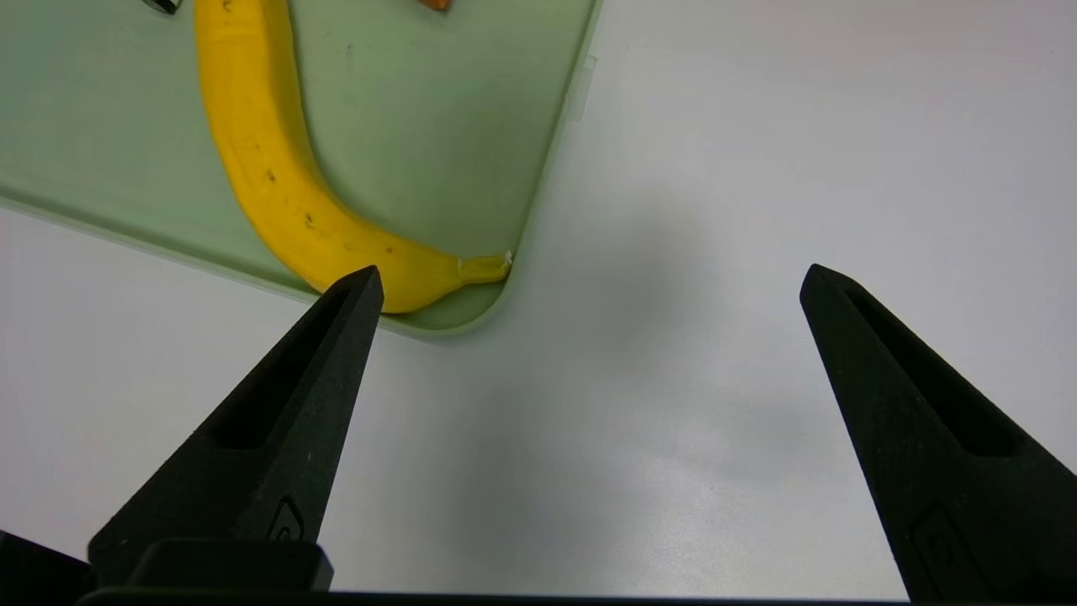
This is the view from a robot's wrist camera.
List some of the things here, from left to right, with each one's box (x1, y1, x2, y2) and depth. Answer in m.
1. green tray: [0, 0, 601, 335]; 0.243 m
2. yellow banana: [194, 0, 512, 313]; 0.213 m

